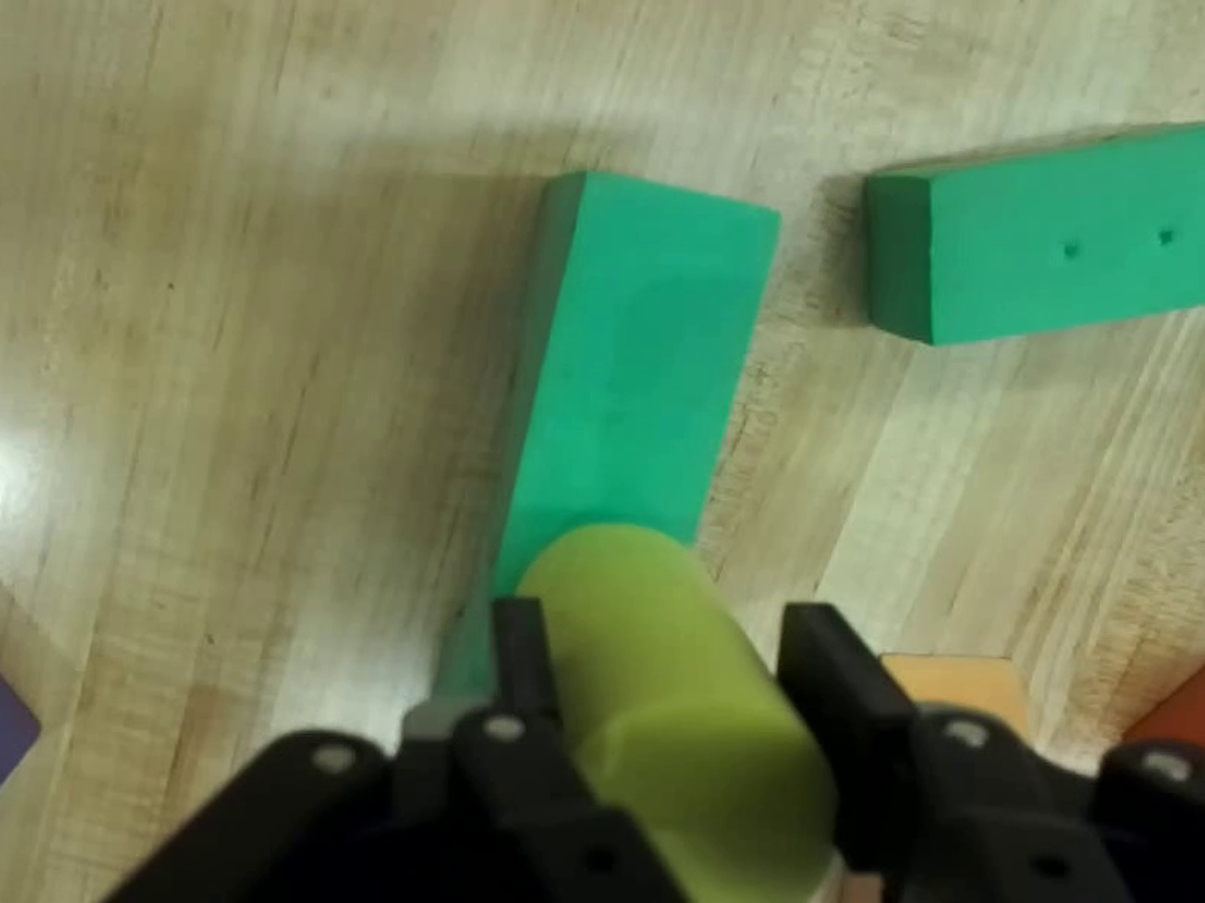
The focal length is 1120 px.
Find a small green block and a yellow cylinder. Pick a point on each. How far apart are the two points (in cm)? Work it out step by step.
Small green block: pixel (1112, 231), depth: about 23.9 cm
Yellow cylinder: pixel (691, 745), depth: about 14.3 cm
Offset across the image: about 14.4 cm
Depth offset = 23.9 - 14.3 = 9.6 cm
Distance = sqrt(offset across the image^2 + depth offset^2) = sqrt(14.4^2 + 9.6^2) = 17.3 cm
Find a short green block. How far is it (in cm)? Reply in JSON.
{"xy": [652, 253], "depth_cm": 20.2}
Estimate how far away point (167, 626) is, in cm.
30.7
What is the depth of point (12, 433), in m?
0.292
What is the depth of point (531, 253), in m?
0.277
